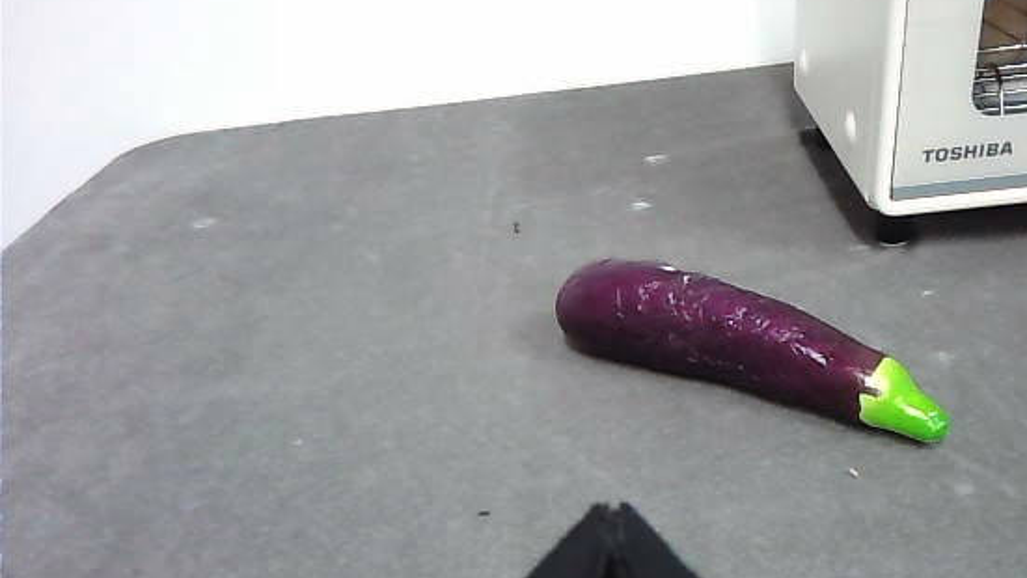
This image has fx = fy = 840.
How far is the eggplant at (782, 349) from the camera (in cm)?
35.5
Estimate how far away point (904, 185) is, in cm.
40.2
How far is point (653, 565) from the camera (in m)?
0.105
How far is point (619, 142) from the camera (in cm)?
61.0
